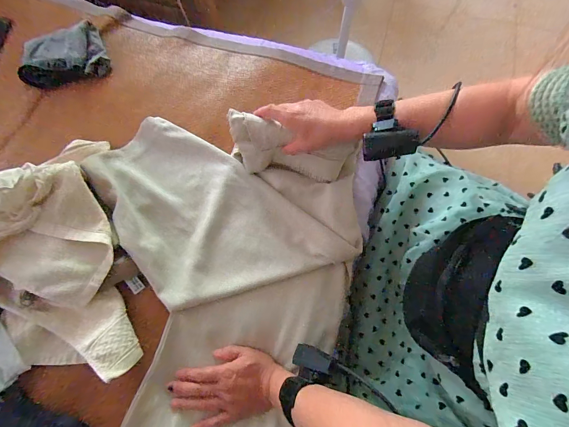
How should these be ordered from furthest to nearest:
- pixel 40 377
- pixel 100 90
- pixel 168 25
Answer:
pixel 168 25 → pixel 100 90 → pixel 40 377

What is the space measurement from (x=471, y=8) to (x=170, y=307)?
197.1 centimetres

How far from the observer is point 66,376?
0.47 m

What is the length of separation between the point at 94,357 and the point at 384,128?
1.702 ft

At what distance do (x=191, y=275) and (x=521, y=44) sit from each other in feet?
6.25

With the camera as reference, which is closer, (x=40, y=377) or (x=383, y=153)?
(x=383, y=153)

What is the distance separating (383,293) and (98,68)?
770 mm

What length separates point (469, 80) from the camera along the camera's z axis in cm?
156.4

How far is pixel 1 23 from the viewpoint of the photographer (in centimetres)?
70.7

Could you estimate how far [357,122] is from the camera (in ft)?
1.42

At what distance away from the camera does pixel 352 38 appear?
1.37 m

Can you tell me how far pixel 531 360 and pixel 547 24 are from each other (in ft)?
6.28

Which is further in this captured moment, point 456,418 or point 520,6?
point 520,6

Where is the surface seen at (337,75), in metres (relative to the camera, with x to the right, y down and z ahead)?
(0.119, -0.309, 0.668)

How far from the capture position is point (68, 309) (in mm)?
476

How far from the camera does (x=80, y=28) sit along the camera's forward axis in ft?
2.18

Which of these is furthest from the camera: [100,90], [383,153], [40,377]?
[100,90]

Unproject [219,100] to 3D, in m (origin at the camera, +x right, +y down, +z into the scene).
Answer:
(-0.137, -0.239, 0.631)

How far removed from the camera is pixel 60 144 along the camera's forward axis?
23.99 inches

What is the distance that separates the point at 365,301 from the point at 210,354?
0.32m

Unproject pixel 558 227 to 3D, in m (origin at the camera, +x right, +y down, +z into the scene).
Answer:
(0.207, 0.011, 0.225)

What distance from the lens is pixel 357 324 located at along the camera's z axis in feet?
1.95

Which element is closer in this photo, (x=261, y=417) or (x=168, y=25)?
(x=261, y=417)
